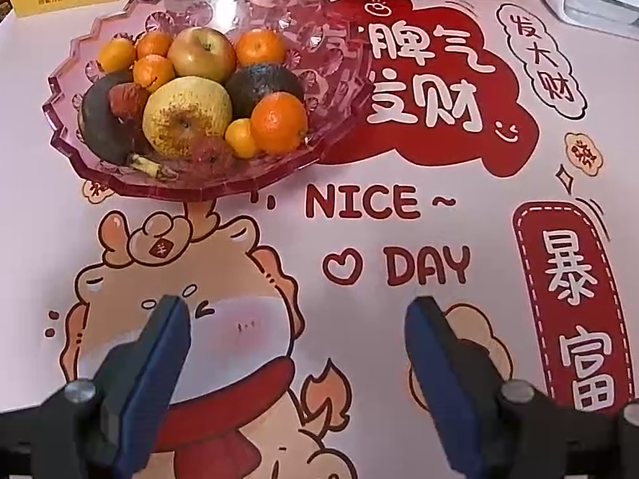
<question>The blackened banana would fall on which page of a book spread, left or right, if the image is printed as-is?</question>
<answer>Left.</answer>
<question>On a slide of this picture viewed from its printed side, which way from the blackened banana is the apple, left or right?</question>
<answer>Right.</answer>
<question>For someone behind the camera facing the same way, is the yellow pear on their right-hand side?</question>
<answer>No.</answer>
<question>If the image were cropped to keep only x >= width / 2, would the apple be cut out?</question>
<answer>Yes.</answer>
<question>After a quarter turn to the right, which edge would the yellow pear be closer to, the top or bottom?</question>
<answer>Top.</answer>
